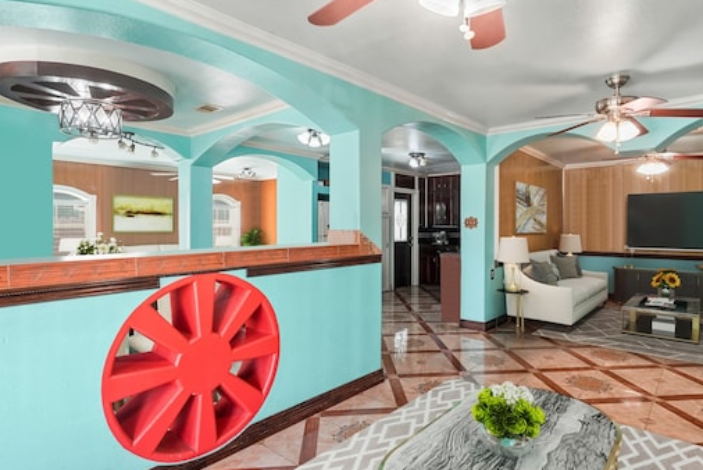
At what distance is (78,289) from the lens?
192cm

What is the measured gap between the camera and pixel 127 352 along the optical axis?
2321 millimetres

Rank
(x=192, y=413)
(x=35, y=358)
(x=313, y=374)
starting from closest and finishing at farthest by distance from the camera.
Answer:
1. (x=35, y=358)
2. (x=192, y=413)
3. (x=313, y=374)

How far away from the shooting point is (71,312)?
6.25 feet

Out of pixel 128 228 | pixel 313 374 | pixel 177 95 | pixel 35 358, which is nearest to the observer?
pixel 35 358

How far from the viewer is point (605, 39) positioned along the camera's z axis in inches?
94.8

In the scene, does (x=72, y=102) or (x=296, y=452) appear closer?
(x=296, y=452)

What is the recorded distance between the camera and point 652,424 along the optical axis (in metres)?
2.57

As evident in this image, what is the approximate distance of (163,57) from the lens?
290cm

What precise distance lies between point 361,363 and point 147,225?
6362 mm

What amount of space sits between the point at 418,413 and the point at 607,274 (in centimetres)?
589

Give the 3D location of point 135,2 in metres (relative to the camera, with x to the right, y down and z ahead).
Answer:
(-1.05, -1.14, 2.01)

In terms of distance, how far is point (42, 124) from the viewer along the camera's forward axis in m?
3.95

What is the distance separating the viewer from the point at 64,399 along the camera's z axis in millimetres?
1896

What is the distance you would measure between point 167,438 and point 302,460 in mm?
767

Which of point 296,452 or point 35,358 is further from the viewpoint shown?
point 296,452

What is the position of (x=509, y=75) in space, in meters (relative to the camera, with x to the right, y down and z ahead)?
(1.27, -1.27, 3.07)

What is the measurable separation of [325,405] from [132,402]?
1.25 m

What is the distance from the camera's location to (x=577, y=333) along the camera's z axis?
15.6 ft

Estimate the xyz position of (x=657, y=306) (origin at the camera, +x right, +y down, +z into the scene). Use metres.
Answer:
(3.67, 0.85, 4.49)

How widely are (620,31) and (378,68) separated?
5.23ft

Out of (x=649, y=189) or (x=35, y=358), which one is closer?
(x=35, y=358)

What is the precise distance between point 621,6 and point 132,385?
128 inches
